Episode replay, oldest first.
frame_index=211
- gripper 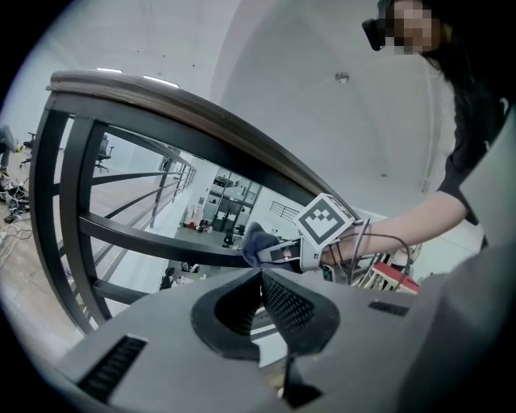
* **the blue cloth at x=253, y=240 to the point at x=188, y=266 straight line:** 465 centimetres
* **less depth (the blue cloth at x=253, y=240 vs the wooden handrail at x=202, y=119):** the wooden handrail
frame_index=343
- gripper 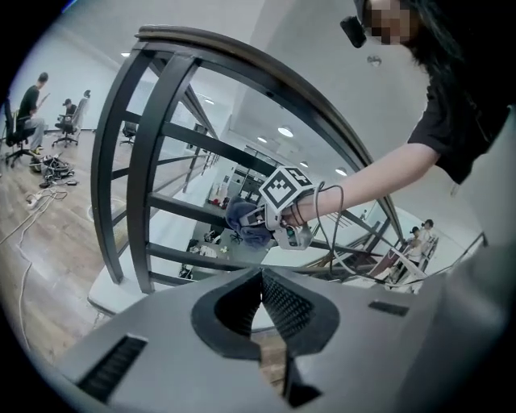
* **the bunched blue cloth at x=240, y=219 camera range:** 32 centimetres
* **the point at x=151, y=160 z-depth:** 22 centimetres
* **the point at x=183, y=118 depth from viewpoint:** 352 centimetres
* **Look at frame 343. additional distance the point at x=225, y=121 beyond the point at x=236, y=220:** 364 centimetres
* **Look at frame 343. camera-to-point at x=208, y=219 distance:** 32 centimetres
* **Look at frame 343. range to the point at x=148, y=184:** 24 centimetres
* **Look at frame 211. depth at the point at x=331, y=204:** 17 centimetres
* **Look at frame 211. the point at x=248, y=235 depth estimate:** 26 centimetres
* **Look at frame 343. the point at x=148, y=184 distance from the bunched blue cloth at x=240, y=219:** 25 centimetres
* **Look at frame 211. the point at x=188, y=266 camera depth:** 362 centimetres
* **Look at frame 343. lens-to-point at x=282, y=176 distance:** 22 centimetres
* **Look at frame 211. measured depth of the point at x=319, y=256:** 17 centimetres
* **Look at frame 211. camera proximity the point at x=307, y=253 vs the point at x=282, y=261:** the point at x=307, y=253
